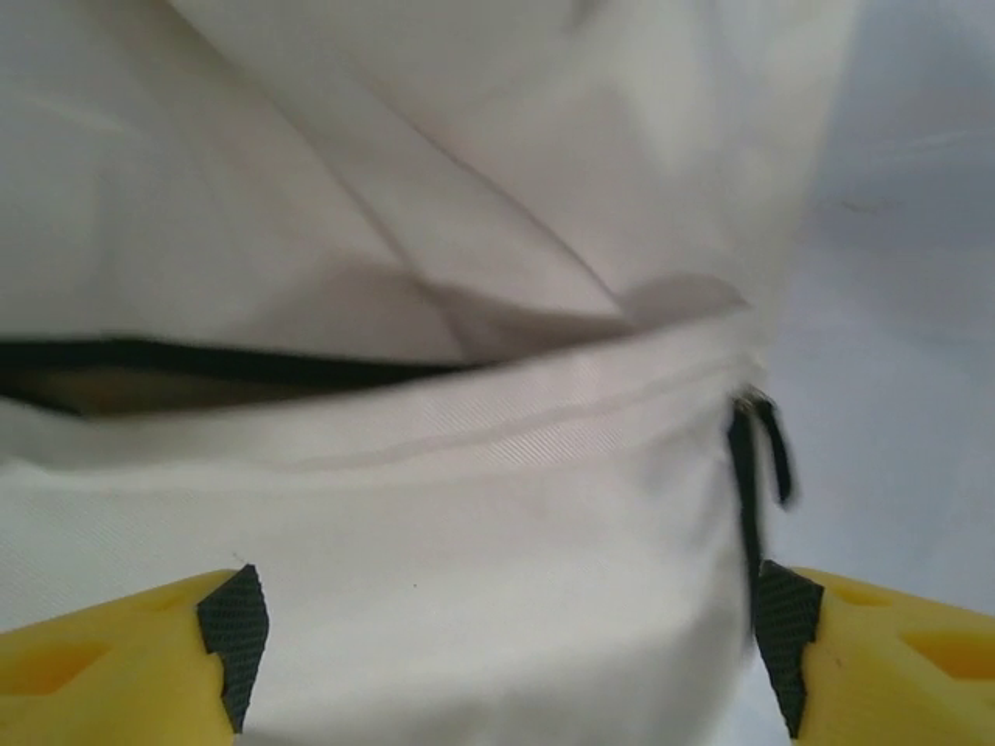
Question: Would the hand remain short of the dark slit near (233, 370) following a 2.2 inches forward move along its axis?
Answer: No

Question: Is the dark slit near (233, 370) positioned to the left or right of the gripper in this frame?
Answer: The answer is left.

